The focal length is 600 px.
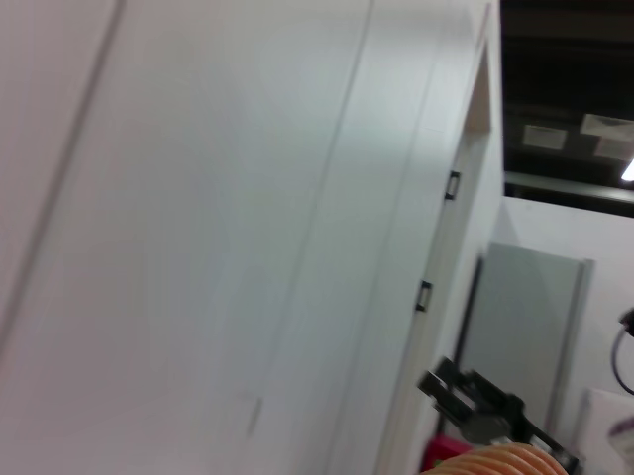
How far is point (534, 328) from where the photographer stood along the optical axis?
3.165m

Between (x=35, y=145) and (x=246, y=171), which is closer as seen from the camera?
(x=35, y=145)

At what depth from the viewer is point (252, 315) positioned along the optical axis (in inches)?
24.84

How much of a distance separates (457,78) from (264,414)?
3.074 feet

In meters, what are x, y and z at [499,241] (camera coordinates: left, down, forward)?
(-1.061, 0.010, 3.397)

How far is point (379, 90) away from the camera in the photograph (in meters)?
0.882

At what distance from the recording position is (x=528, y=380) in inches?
122.97

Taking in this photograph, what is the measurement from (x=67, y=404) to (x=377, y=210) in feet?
2.289

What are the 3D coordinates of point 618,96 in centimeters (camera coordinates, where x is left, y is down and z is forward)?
(-183.2, -85.7, 362.5)

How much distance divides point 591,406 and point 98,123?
3153 millimetres

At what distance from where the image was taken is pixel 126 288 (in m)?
0.429

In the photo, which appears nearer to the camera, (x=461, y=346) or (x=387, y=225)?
(x=387, y=225)

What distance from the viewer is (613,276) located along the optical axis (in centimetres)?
324.7

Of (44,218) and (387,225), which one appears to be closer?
(44,218)

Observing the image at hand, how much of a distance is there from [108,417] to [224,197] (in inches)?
7.99

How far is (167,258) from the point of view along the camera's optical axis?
18.50 inches

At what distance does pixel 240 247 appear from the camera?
0.578 m
